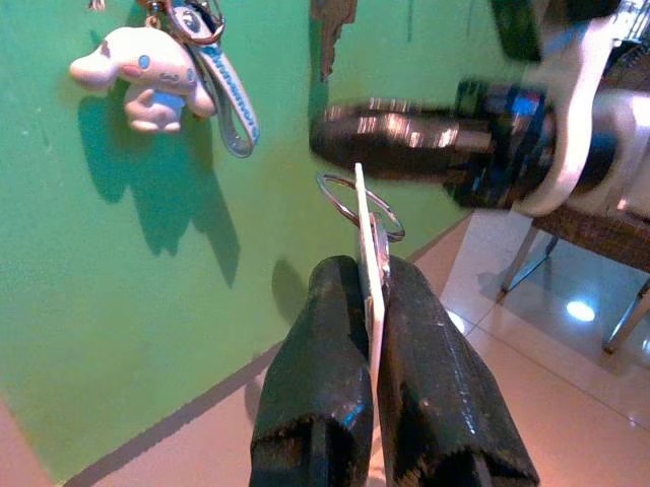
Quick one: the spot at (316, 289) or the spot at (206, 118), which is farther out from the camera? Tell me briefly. That's the spot at (206, 118).
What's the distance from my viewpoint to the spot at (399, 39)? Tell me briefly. That's 295 mm.
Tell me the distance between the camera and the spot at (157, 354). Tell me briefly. 256 mm, roughly.
